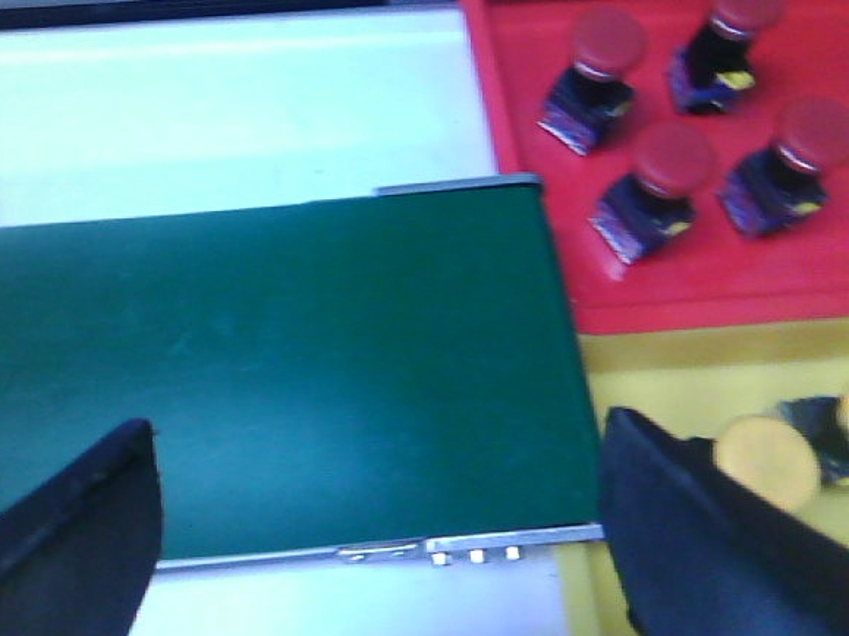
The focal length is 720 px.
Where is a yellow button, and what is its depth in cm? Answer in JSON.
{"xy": [758, 450], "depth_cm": 27.9}
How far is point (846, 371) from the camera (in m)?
0.370
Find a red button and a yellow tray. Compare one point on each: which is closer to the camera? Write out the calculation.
Red button: pixel (675, 157), depth ≈ 33.2 cm
Yellow tray: pixel (694, 380), depth ≈ 36.8 cm
Comparison: 33.2 < 36.8
Closer: red button
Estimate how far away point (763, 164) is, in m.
0.373
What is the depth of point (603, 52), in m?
0.356
